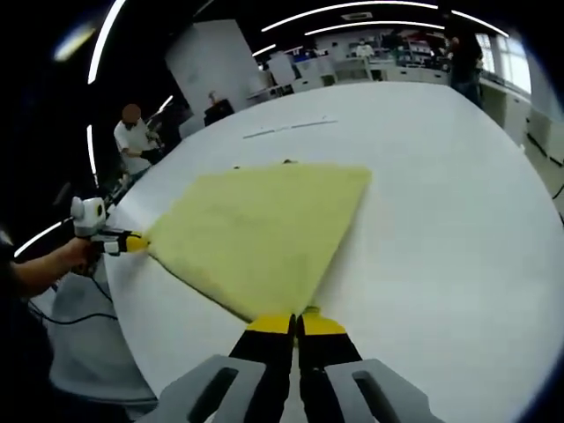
**Question:** Calculate the distance from pixel (x=147, y=248) to pixel (x=435, y=302). Report lengths in cm.
**Answer:** 42.8 centimetres

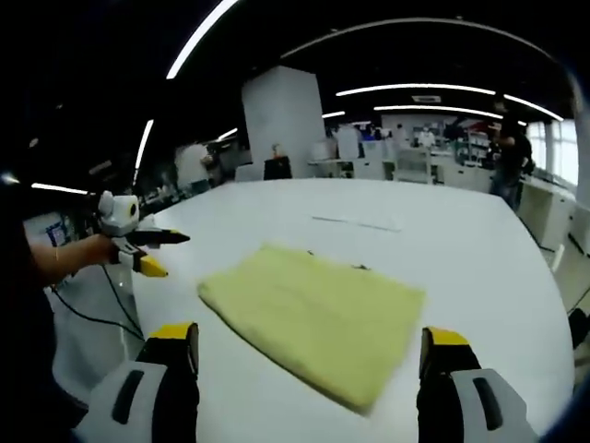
**Question:** Calculate the distance from pixel (x=320, y=258) to pixel (x=272, y=293). Report lengths in cm.
**Answer:** 12.4 centimetres

